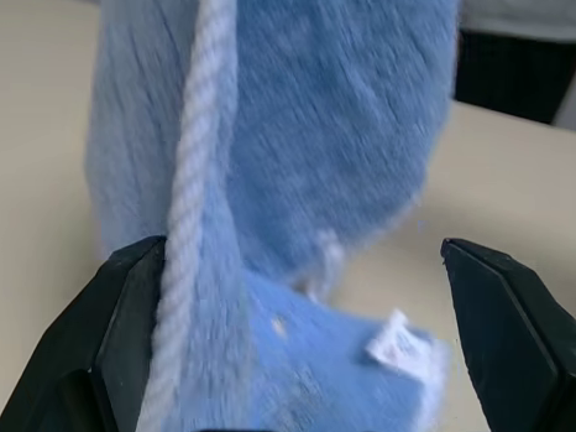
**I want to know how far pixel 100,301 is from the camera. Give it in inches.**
3.4 in

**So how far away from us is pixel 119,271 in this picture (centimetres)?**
9.5 cm

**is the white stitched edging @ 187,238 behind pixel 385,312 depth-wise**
No

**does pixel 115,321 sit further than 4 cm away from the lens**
Yes

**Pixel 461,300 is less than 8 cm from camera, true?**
No

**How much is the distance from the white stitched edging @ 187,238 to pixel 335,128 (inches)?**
4.3 in

